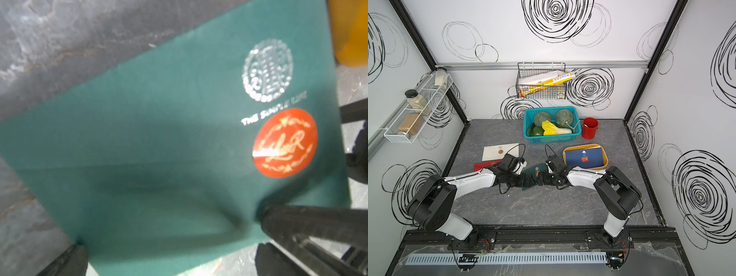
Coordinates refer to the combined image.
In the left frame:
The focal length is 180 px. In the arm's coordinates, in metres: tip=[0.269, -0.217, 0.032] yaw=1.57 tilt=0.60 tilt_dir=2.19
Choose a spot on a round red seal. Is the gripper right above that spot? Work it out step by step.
Round red seal: pixel (284, 143)
Spot straight below the gripper: (165, 244)
Offset right in the image ≈ 0.050 m
Offset up in the image ≈ 0.052 m
Image right, in the arm's axes = (cos(yaw), sin(yaw)) = (cos(1.57), sin(1.57)) = (0.001, 1.000)
Image up, in the arm's axes = (-sin(yaw), cos(yaw)) = (-1.000, 0.001)
Move = offset right · image right + offset up · image up = 0.050 · (0.001, 1.000) + 0.052 · (-1.000, 0.001) = (-0.052, 0.050) m
Goal = tip + move = (0.269, -0.217) + (-0.052, 0.050) = (0.217, -0.167) m
Distance to move = √((-0.052)² + 0.050²) = 0.072 m
Lined up (within 0.02 m)? 0.072 ≥ 0.02, so no
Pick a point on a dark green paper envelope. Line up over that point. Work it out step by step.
Dark green paper envelope: pixel (151, 157)
Spot straight below the gripper: (165, 244)
Offset right in the image ≈ -0.010 m
Offset up in the image ≈ 0.047 m
Image right, in the arm's axes = (cos(yaw), sin(yaw)) = (cos(1.57), sin(1.57)) = (0.001, 1.000)
Image up, in the arm's axes = (-sin(yaw), cos(yaw)) = (-1.000, 0.001)
Move = offset right · image right + offset up · image up = -0.010 · (0.001, 1.000) + 0.047 · (-1.000, 0.001) = (-0.047, -0.010) m
Goal = tip + move = (0.269, -0.217) + (-0.047, -0.010) = (0.222, -0.227) m
Distance to move = √((-0.047)² + (-0.010)²) = 0.048 m
Lined up already (within 0.02 m)? 0.048 ≥ 0.02, so no
